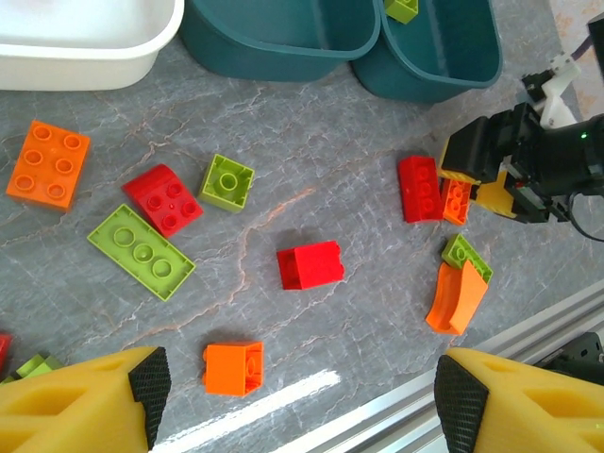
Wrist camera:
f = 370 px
(1) Turn this photo 90° to the right: does the red lego at pixel [307, 266] end up above or below the green brick at pixel [125, 236]?
Solution: below
(2) If the red lego at pixel [307, 266] and the orange lego at pixel [49, 165] swapped places, which one would move leftward in the picture, the orange lego at pixel [49, 165] or the red lego at pixel [307, 266]?
Solution: the red lego
(3) With y measured upward from the image's bottom edge, is the y of the orange lego at pixel [49, 165] less than the y of the green brick at pixel [125, 236]?
Solution: no
